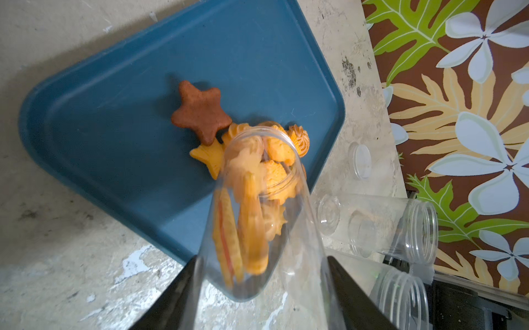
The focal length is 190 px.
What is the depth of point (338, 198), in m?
0.306
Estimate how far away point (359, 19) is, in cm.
41.3
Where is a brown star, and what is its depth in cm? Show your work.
Position in the image: (201, 115)
Endpoints: (178, 108), (231, 121)
Size in the image = sqrt((231 - 178)^2 + (121 - 108)^2) = 55 px
Real size: about 4.4 cm
Depth = focal length * real size / size in the image = 190 * 4.4 / 55 = 15.2 cm
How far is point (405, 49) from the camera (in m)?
0.464
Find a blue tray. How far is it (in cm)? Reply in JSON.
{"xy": [100, 134], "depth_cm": 12.5}
